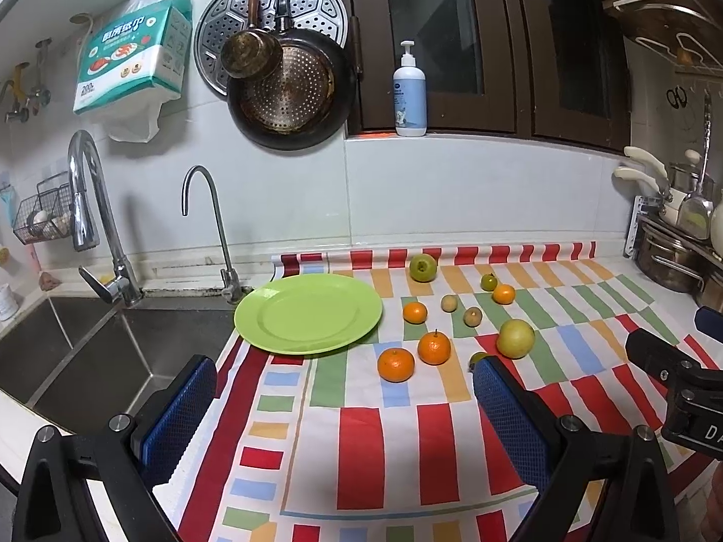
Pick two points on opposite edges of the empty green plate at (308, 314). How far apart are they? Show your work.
Real size ~ 21.7 cm
Edges: (234, 325), (382, 303)
Size in the image = sqrt((382 - 234)**2 + (325 - 303)**2) = 150 px
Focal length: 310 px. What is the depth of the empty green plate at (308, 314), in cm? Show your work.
Depth = focal length * real size / size in the image = 310 * 21.7 / 150 = 44.8 cm
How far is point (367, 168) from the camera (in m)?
0.540
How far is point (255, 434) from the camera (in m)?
0.275
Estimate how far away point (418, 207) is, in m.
0.568
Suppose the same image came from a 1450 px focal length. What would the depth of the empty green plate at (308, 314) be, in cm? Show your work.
Depth = focal length * real size / size in the image = 1450 * 21.7 / 150 = 209.8 cm
